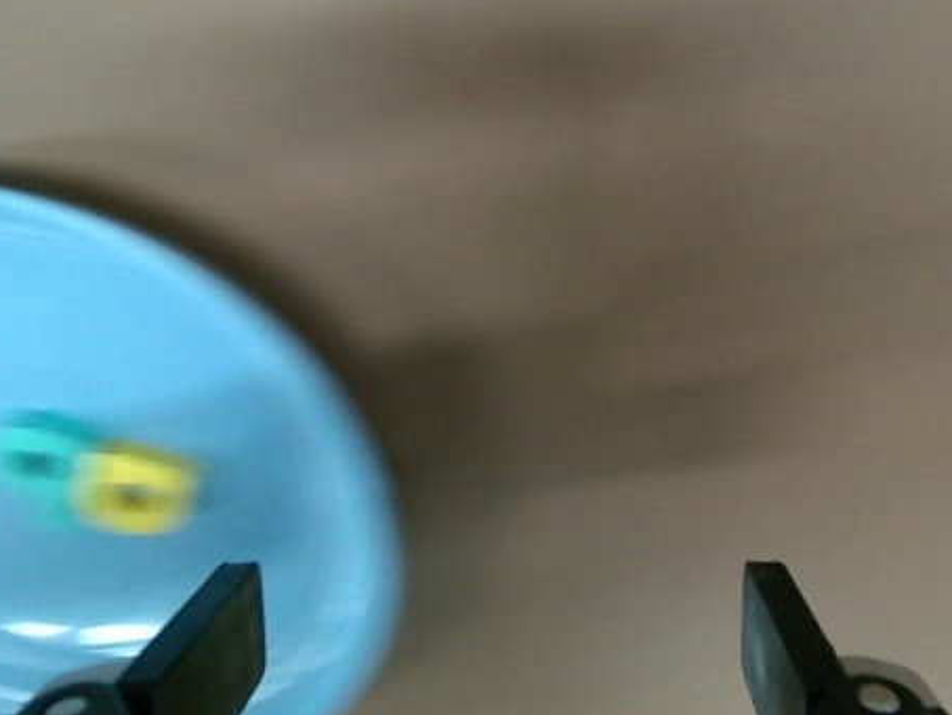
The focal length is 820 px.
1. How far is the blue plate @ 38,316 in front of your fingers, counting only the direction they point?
42 millimeters
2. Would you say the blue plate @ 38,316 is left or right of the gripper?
left
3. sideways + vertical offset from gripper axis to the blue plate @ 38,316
left: 119 millimeters; up: 48 millimeters
